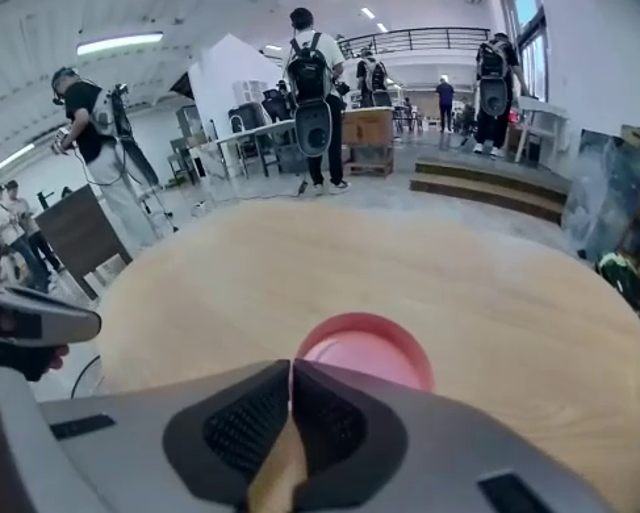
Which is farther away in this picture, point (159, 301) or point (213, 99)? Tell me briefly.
Point (213, 99), I'd say.
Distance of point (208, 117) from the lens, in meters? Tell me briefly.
Close to 3.4 m.
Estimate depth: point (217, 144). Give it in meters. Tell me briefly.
Depth: 3.3 m.
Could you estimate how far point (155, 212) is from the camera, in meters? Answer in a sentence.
The depth is 2.1 m.
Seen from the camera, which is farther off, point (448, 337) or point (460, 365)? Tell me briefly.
Point (448, 337).
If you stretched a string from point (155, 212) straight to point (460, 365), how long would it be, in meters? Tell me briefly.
Around 3.1 m, point to point.
